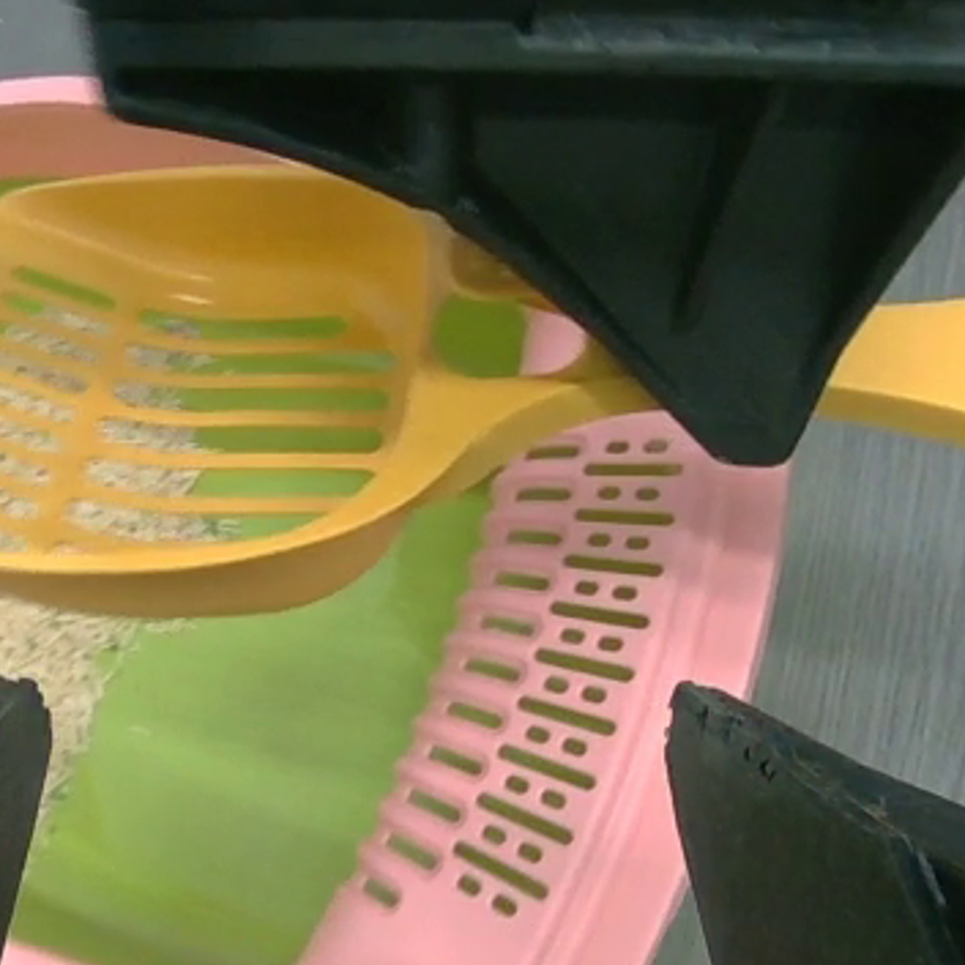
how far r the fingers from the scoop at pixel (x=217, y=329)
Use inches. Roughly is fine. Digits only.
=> 5
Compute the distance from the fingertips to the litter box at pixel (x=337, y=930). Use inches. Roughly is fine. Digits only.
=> 5
